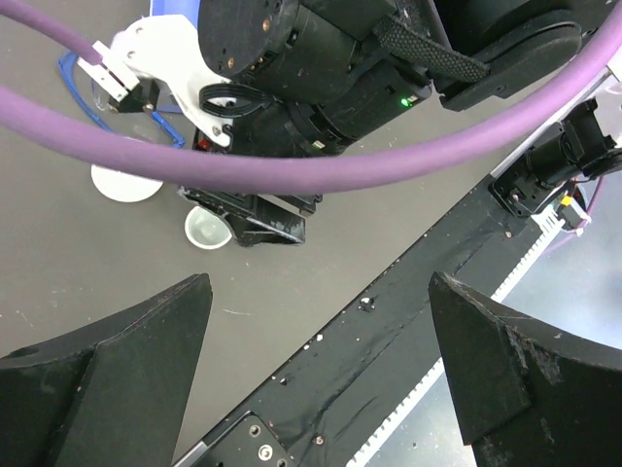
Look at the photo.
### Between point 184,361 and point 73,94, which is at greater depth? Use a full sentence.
Between point 73,94 and point 184,361, the one that lies farther from the camera is point 73,94.

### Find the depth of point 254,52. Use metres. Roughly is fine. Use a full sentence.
Seen from the camera, point 254,52 lies at a depth of 0.14 m.

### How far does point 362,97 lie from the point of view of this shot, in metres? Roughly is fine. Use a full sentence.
From where the picture was taken, point 362,97 is about 0.19 m away.

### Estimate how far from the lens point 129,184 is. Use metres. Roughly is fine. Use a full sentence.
In this image, the depth of point 129,184 is roughly 0.37 m.

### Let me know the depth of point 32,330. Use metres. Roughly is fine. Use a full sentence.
Measured from the camera, point 32,330 is 0.32 m away.

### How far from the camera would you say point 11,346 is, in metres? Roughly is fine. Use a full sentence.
Measured from the camera, point 11,346 is 0.32 m away.

